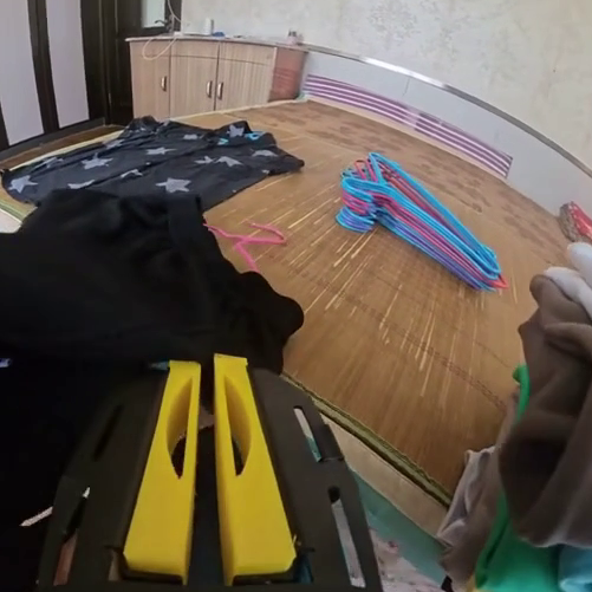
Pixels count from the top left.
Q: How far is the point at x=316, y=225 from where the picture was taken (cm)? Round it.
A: Approximately 61 centimeters.
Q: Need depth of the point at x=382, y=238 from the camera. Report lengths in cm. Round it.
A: Approximately 65 centimeters.
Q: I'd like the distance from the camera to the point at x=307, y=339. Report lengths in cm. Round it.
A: Approximately 38 centimeters.
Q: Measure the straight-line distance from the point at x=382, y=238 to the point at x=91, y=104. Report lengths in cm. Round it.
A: Approximately 331 centimeters.
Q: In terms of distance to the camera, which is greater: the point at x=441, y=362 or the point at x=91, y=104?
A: The point at x=91, y=104.
